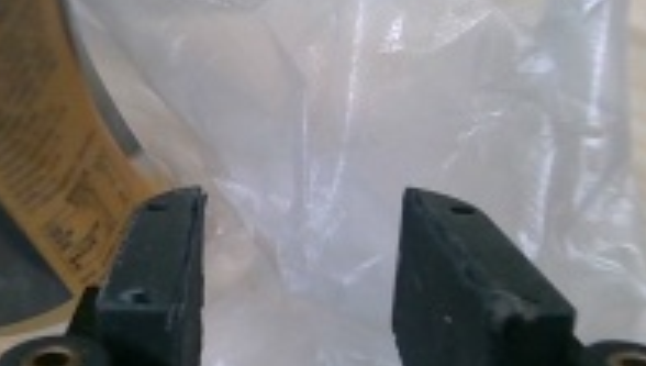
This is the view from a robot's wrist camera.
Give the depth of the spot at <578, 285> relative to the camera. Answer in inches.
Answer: 5.1 inches
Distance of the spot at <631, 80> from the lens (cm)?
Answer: 20.8 centimeters
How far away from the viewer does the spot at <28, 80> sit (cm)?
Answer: 9.8 centimeters
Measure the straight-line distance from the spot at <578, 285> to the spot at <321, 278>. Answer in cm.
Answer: 5.8 centimeters
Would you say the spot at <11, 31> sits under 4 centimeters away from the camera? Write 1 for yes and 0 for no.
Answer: 0
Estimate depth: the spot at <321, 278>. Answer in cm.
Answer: 16.6 centimeters
